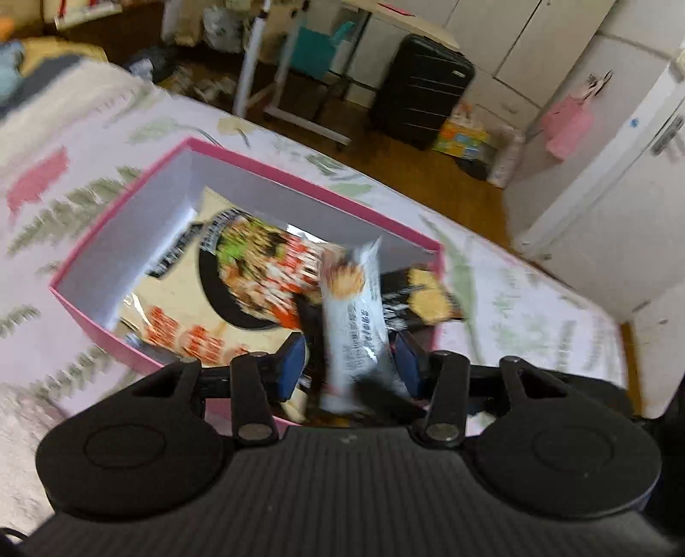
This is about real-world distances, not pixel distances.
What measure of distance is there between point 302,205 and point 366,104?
4.959ft

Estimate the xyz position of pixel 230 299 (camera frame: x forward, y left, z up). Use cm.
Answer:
(20.6, 7.9, -2.3)

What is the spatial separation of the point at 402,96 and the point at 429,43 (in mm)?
297

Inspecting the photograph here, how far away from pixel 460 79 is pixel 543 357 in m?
1.264

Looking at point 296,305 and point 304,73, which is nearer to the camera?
point 296,305

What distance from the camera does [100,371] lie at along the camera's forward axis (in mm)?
223

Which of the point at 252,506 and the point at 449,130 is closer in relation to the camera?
the point at 252,506

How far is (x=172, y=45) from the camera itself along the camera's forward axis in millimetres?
1213

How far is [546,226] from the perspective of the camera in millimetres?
1208

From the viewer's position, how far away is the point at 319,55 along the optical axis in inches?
47.00

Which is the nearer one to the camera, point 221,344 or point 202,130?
point 221,344

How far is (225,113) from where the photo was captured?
499 mm

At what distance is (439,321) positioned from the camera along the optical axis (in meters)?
0.238

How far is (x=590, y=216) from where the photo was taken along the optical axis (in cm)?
108.2

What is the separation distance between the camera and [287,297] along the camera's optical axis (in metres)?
0.231

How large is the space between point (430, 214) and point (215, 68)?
56.95 inches

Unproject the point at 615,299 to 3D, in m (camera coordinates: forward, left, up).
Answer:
(1.291, -1.488, -0.189)

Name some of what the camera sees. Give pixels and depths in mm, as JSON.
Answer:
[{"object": "white snack bar", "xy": [355, 325], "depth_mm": 167}, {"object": "pink box", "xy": [299, 180], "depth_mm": 294}]
